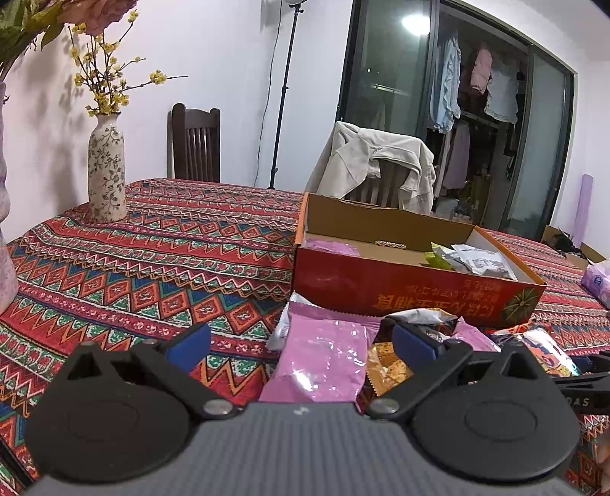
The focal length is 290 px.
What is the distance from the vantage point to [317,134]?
6.168 feet

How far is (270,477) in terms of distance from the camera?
39 mm

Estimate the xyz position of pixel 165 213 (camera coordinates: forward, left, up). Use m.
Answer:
(0.497, 0.260, 0.077)

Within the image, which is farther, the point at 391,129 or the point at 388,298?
the point at 391,129

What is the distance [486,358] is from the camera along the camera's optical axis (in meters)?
0.08

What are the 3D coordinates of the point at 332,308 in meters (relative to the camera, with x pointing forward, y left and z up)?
(0.292, -0.031, -0.056)

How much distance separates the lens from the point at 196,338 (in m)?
0.12

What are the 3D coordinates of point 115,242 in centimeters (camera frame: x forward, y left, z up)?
(36.6, 28.3, 1.8)

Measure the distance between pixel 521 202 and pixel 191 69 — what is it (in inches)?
113.86

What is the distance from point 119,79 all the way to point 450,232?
67.3 centimetres

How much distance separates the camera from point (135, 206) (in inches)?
20.12

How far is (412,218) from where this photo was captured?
474 millimetres

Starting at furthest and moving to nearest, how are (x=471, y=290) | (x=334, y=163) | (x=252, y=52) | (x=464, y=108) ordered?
(x=464, y=108)
(x=252, y=52)
(x=334, y=163)
(x=471, y=290)

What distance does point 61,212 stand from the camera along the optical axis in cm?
41.0

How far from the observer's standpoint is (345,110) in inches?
73.95

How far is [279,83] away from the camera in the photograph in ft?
5.37

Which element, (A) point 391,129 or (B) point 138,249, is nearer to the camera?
(B) point 138,249

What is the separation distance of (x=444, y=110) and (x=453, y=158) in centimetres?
94.1

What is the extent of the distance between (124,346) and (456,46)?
3.20 m

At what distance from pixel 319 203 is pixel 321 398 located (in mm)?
352

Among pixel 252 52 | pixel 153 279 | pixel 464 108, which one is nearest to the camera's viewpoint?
pixel 153 279

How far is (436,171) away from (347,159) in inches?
92.64
